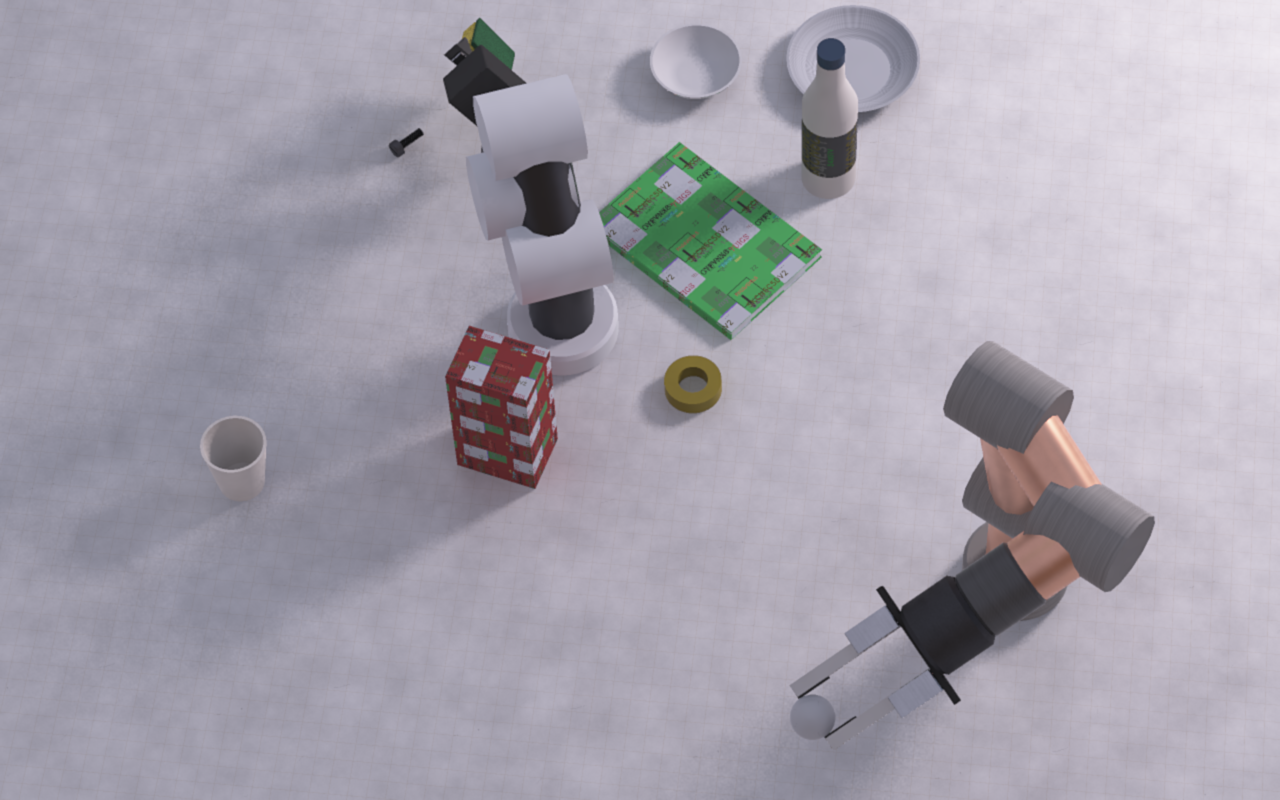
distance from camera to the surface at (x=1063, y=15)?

14.2 ft

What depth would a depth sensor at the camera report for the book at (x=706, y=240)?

13.7 ft

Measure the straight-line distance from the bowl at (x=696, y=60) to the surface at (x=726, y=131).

0.3 ft

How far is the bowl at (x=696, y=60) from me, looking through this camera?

14.2 ft

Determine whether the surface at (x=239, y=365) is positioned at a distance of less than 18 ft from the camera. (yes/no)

yes

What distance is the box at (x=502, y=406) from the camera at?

12.8 ft

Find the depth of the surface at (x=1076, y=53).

14.1 ft

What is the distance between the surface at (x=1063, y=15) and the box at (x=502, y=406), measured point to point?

2.9 ft

